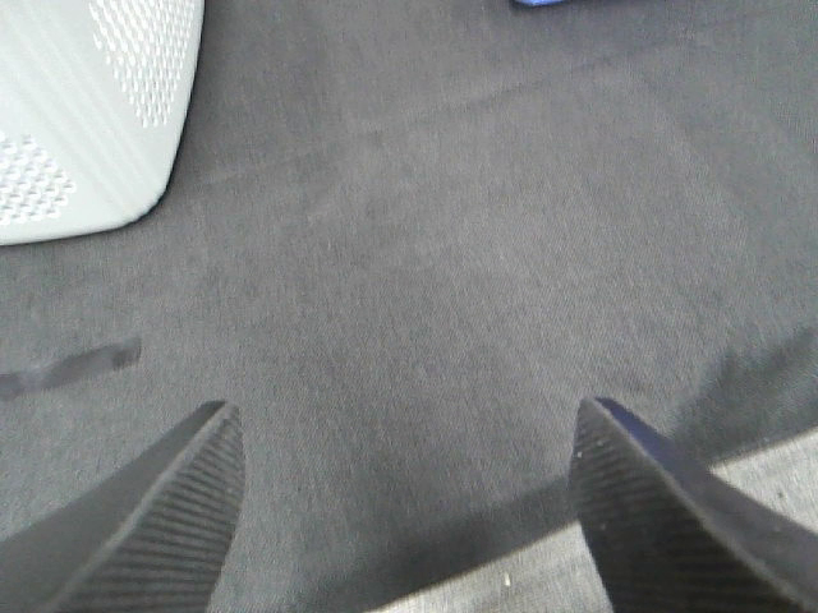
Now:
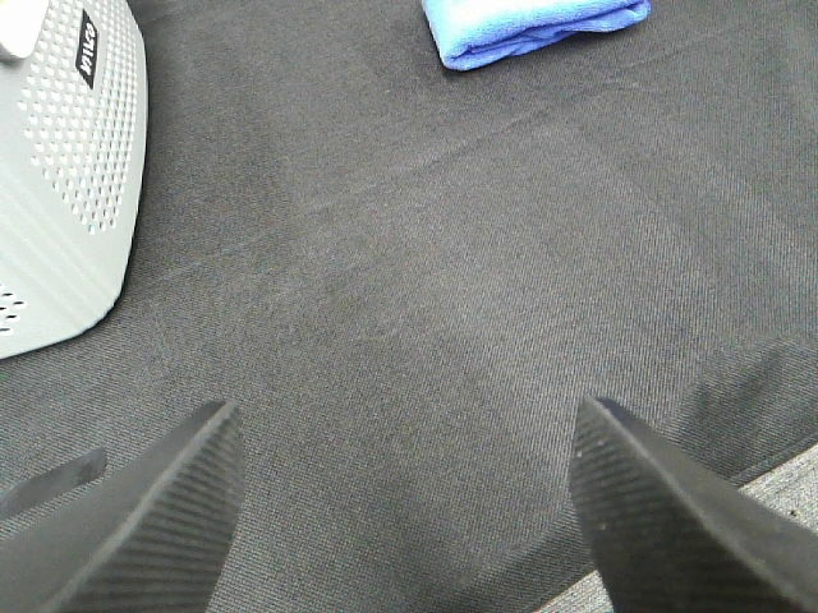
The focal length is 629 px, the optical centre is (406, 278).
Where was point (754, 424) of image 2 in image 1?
[775, 399]
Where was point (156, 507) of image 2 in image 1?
on the gripper
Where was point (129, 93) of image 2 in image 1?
out of view
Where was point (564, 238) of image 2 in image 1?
[612, 191]
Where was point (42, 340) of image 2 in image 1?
[87, 226]
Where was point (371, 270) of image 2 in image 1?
[414, 199]
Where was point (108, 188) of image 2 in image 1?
[162, 83]
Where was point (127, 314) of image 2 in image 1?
[170, 212]
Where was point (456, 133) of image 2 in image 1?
[516, 71]
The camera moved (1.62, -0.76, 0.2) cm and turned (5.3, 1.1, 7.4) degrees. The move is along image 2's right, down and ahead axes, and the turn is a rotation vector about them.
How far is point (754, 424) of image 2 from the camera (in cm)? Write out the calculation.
In image 1: (775, 399)
Lens distortion: small
Corrected for the turn = (775, 399) rotated by (-5.3, -1.1, -7.4) degrees = (782, 410)
Shift in x = 782 - 754 = 28 px
Pixels from centre = 782 - 406 = 376 px
Depth = (focal length · move right - pixels from centre · move ahead) / shift = (629 · 1.62 - 376 · 0.2) / 28 = (1018.98 - 75.2) / 28 = 943.78 / 28 = 33.7 cm
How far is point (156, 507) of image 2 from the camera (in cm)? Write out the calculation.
In image 1: it moves with the camera, so can't triangulate
Depth ≈ 8.2 cm
